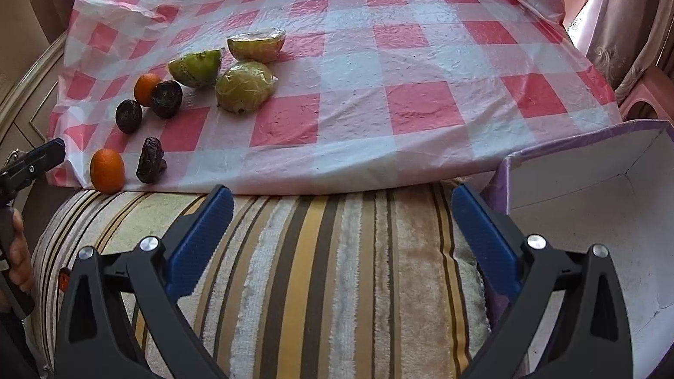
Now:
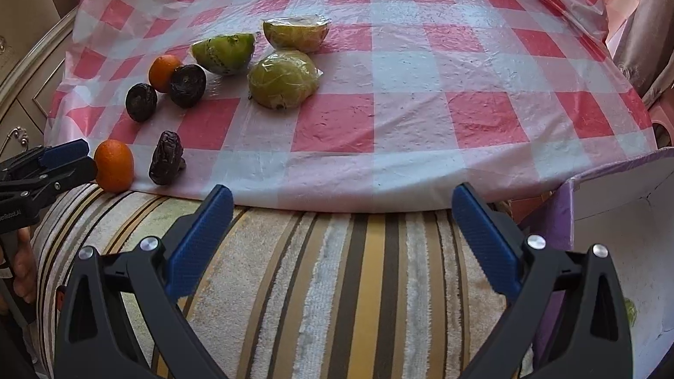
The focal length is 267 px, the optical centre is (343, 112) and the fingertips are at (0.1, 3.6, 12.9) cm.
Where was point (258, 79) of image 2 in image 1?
[222, 88]
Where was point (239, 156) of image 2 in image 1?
[208, 154]
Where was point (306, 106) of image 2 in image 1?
[263, 108]
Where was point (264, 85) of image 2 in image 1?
[227, 93]
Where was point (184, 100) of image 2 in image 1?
[164, 111]
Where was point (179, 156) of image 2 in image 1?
[160, 157]
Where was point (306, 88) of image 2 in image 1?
[262, 93]
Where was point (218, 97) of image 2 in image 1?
[193, 107]
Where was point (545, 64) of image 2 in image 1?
[492, 52]
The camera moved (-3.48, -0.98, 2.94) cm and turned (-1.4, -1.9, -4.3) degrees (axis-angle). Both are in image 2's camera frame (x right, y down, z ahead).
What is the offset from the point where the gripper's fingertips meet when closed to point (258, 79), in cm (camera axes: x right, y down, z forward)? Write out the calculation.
In image 1: (222, 88)
Lens distortion: too large to triangulate
Estimated depth ≈ 20.2 cm
Right of the camera ≈ -6.7 cm
Down from the camera ≈ -2.6 cm
Offset = (right, down, depth) - fingertips = (-6.7, -2.6, 20.2) - (0.1, 3.6, 12.9) = (-6.8, -6.2, 7.3) cm
Between the fingers? no
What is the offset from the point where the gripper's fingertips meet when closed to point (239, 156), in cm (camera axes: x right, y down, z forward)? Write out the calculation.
In image 1: (208, 154)
Lens distortion: too large to triangulate
Estimated depth ≈ 18.0 cm
Right of the camera ≈ -7.5 cm
Down from the camera ≈ 3.1 cm
Offset = (right, down, depth) - fingertips = (-7.5, 3.1, 18.0) - (0.1, 3.6, 12.9) = (-7.6, -0.5, 5.1) cm
Between the fingers? no
